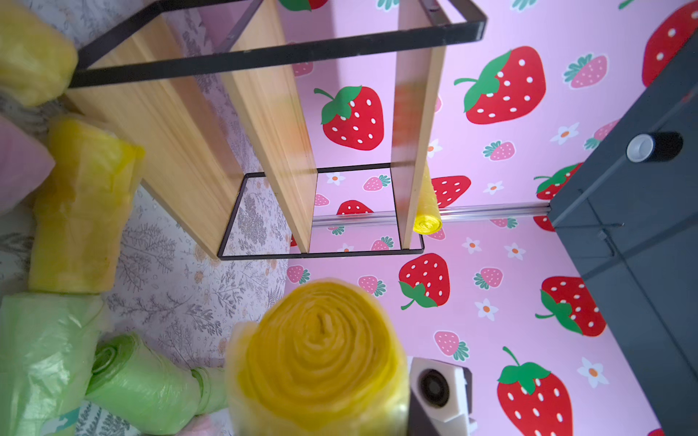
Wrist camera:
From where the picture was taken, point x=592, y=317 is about 670 mm away.
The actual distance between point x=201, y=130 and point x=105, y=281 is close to 269 mm.
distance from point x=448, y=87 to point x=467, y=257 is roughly 495 mm
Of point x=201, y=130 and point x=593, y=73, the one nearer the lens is point x=201, y=130.
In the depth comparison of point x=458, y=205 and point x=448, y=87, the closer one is point x=448, y=87.
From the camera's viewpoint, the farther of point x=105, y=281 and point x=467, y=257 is point x=467, y=257.
